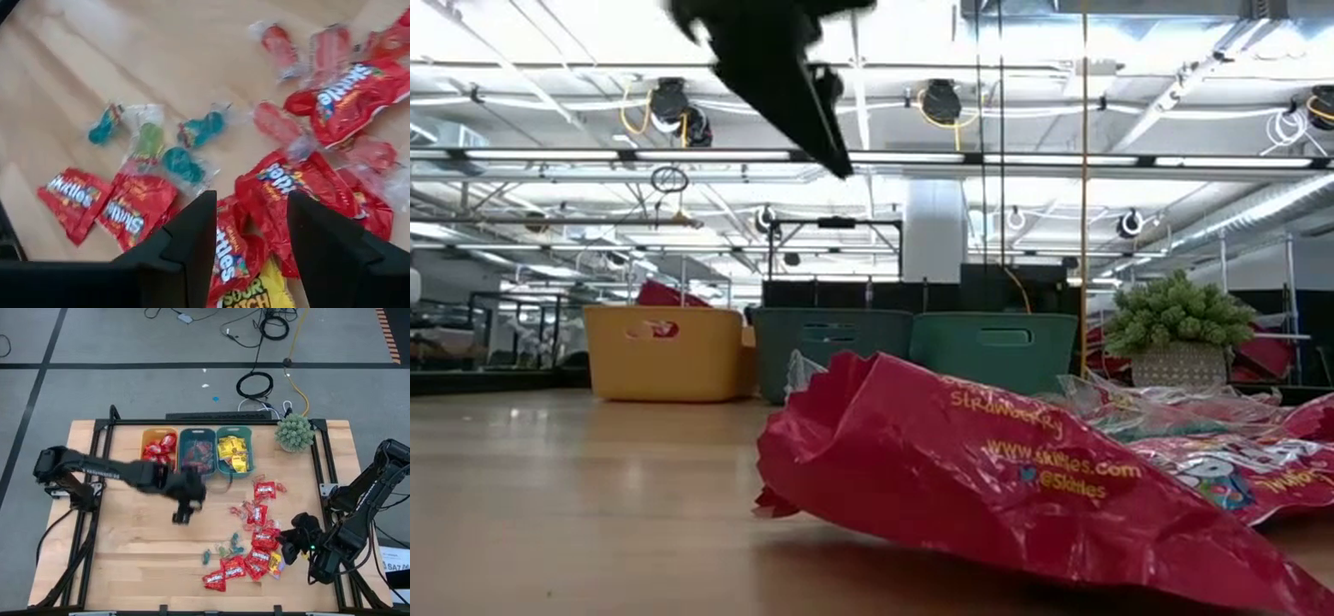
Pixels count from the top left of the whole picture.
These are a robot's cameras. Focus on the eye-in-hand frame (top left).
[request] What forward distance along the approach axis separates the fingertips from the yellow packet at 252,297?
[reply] Close to 0.060 m.
